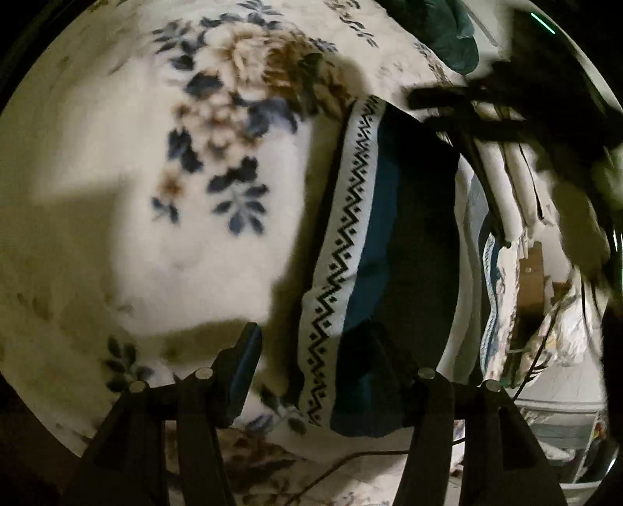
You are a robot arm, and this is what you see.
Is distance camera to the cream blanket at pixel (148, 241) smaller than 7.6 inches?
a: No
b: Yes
b: Yes
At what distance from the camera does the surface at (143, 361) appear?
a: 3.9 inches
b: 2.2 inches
a: 3.9 inches
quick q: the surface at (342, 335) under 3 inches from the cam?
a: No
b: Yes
a: No
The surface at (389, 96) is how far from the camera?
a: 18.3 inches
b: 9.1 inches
b: 9.1 inches
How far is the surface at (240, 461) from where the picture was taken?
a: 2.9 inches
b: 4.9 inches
b: 4.9 inches
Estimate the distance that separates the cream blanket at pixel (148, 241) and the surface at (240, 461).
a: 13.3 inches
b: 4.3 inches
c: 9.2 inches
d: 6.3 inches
d: 6.3 inches
